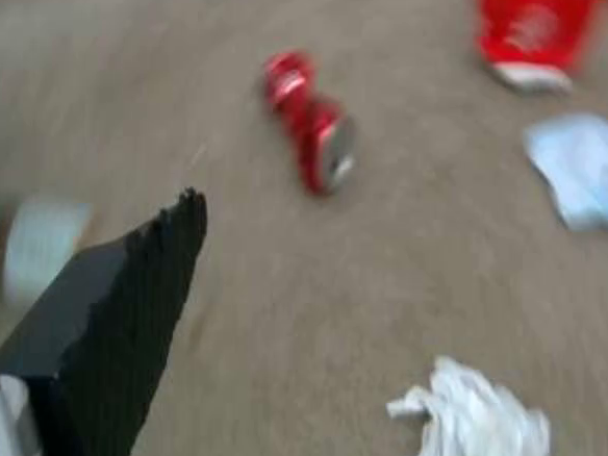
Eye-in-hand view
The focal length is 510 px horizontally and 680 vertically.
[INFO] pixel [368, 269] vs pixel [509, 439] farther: pixel [368, 269]
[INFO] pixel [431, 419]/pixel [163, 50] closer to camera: pixel [431, 419]
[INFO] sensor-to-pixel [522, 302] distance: 39.7 cm
